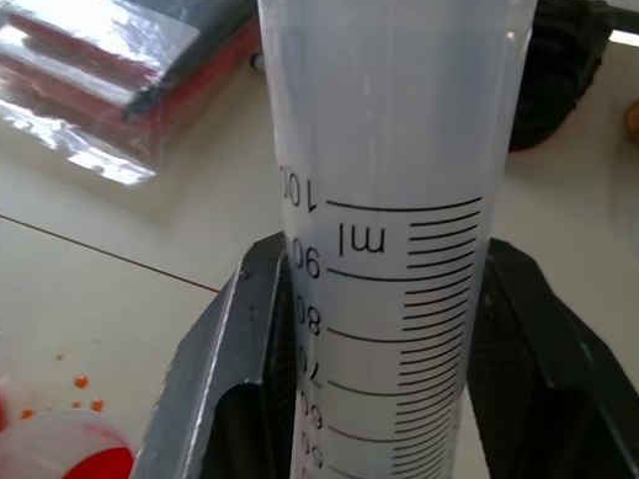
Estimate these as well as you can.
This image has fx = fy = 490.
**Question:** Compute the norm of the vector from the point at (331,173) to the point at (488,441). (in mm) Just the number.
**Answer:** 47

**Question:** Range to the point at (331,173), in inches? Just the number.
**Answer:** 2.4

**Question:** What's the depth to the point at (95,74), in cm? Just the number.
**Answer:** 38.6

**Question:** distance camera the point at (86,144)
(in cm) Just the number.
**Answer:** 39.6

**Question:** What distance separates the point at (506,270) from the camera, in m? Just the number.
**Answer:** 0.072

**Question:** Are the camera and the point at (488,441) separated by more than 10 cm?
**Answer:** No

